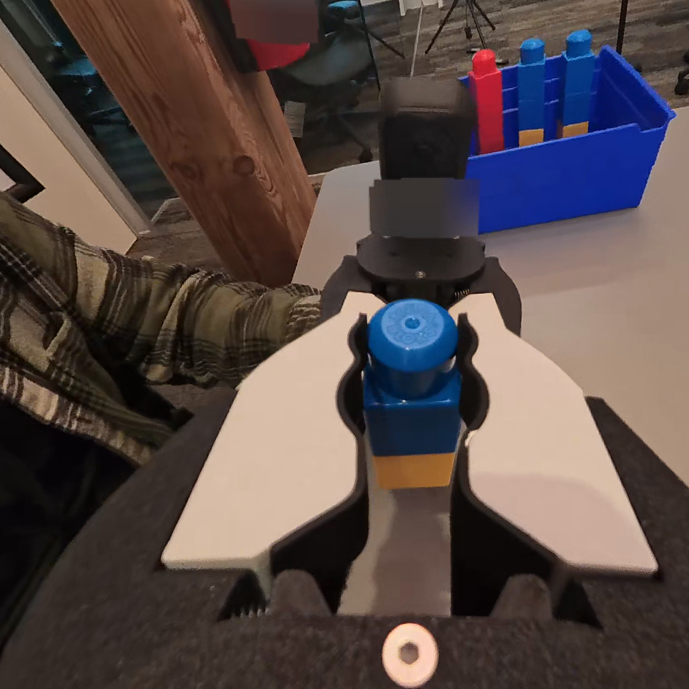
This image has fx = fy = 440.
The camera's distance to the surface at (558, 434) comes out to 8 cm.
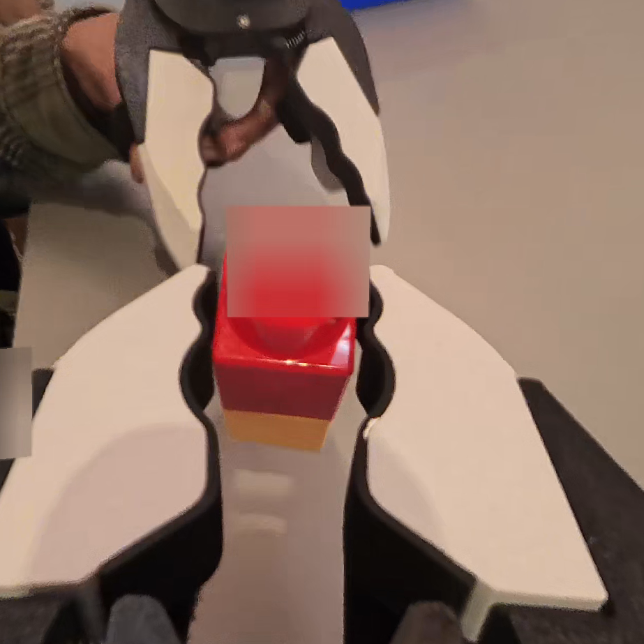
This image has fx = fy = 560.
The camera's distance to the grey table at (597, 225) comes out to 39 cm.
